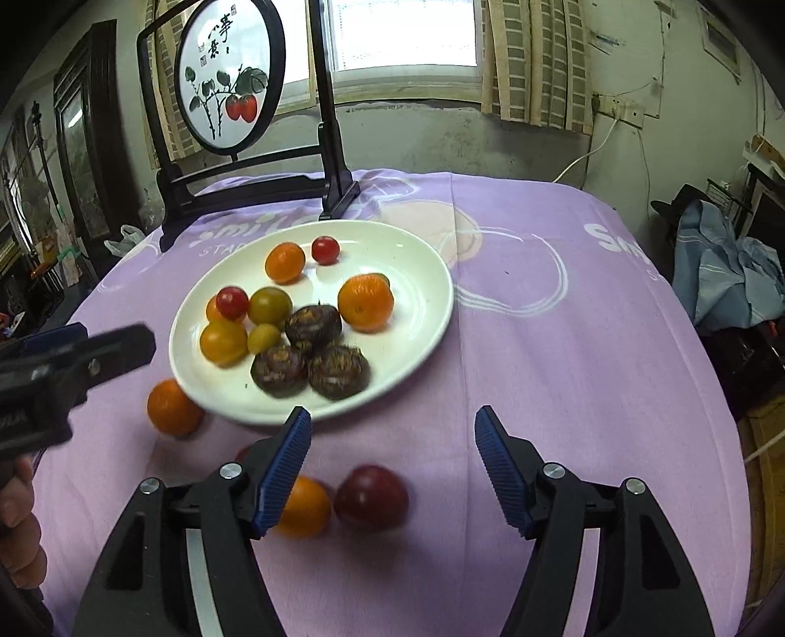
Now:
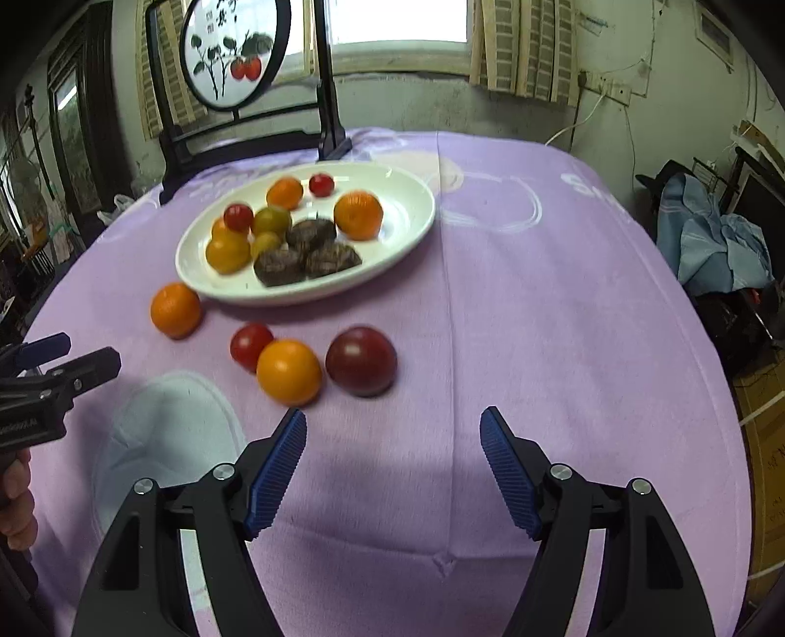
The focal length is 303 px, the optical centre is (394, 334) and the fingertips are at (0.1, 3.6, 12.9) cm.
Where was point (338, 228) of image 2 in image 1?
[344, 319]
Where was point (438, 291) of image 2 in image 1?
[455, 399]
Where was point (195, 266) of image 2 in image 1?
[189, 356]
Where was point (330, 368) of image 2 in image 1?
[338, 509]
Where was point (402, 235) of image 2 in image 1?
[416, 329]
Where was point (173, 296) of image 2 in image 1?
[166, 398]
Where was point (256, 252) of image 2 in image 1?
[253, 348]
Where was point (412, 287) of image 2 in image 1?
[426, 395]
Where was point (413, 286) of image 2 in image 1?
[428, 394]
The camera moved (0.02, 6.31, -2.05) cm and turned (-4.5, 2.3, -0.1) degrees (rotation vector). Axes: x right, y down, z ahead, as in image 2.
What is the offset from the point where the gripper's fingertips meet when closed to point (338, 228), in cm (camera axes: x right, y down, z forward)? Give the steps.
In image 1: (344, 319)
Lens distortion: too large to triangulate
Depth by eye ≈ 25.2 cm
Right of the camera ≈ -4.9 cm
Down from the camera ≈ -9.3 cm
Offset = (right, down, depth) − fingertips = (-4.9, -9.3, 25.2) − (0.1, 3.6, 12.9) = (-5.0, -12.9, 12.3) cm
If I closed now, would that point be between the fingertips? no
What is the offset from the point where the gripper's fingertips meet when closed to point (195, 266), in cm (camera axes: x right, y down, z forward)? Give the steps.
In image 1: (189, 356)
Lens distortion: too large to triangulate
Depth by eye ≈ 23.3 cm
Right of the camera ≈ -18.5 cm
Down from the camera ≈ -6.3 cm
Offset = (right, down, depth) − fingertips = (-18.5, -6.3, 23.3) − (0.1, 3.6, 12.9) = (-18.6, -9.9, 10.4) cm
If I closed now, would that point be between the fingertips? no
